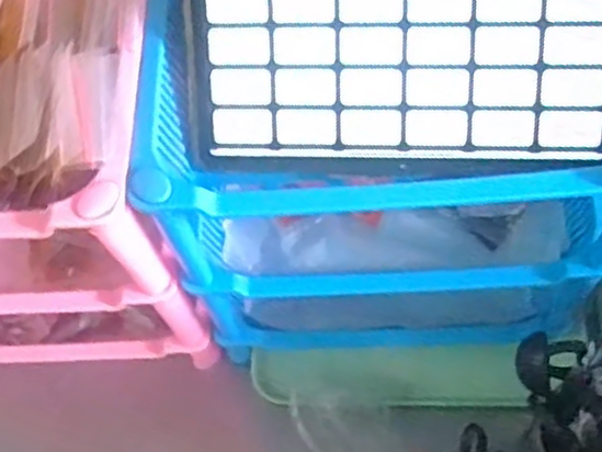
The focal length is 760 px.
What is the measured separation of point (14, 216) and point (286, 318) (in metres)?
0.340

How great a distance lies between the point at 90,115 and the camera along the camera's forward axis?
0.431 m

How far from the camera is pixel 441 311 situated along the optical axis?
70.3 cm

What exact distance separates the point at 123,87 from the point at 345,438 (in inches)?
14.22

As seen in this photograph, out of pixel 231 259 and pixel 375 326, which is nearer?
pixel 231 259

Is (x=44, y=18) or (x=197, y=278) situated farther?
(x=197, y=278)

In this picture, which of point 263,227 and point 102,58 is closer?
point 102,58

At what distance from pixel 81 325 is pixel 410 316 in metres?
0.302

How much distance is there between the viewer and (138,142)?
0.433 meters

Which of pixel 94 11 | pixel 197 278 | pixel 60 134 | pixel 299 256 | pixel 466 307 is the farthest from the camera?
pixel 466 307

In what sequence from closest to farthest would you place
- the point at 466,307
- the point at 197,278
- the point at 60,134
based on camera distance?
1. the point at 60,134
2. the point at 197,278
3. the point at 466,307

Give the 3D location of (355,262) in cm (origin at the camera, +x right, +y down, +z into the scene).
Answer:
(4.3, 2.9, 60.1)

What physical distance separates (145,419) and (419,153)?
438 millimetres

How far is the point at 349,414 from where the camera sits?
2.172 feet

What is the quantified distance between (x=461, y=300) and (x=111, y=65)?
391mm

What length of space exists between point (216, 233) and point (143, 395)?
0.244 metres

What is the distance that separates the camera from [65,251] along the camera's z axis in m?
0.596

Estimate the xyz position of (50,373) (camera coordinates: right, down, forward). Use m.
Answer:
(-0.243, 0.143, 0.763)

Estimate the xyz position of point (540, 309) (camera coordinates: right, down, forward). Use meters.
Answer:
(0.212, 0.074, 0.672)

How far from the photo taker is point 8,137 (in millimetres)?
437

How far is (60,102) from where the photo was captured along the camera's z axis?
0.427 metres

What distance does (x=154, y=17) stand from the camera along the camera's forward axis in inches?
18.45

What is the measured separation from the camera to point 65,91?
0.430 metres
